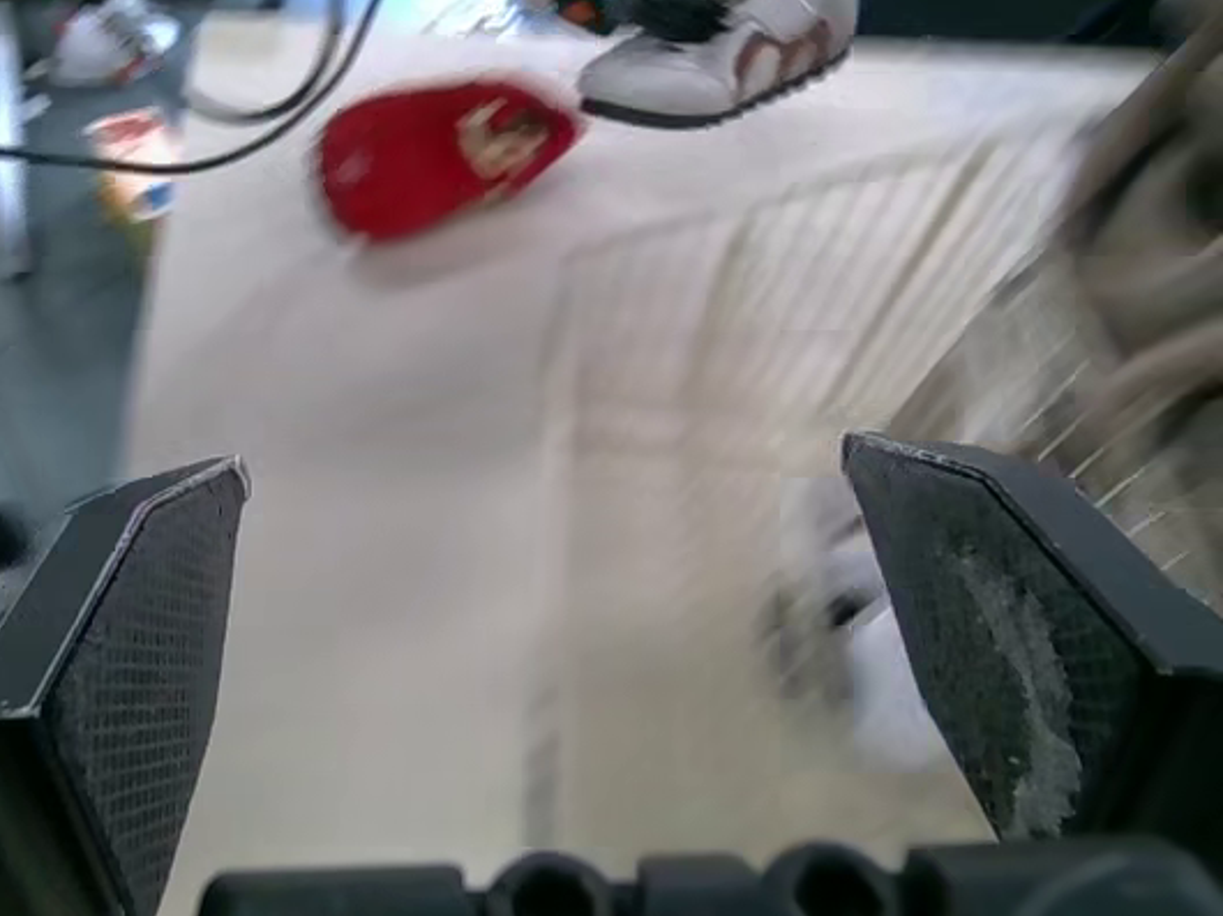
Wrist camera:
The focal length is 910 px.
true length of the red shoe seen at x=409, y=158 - 0.145 m
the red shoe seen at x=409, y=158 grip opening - 0.073 m
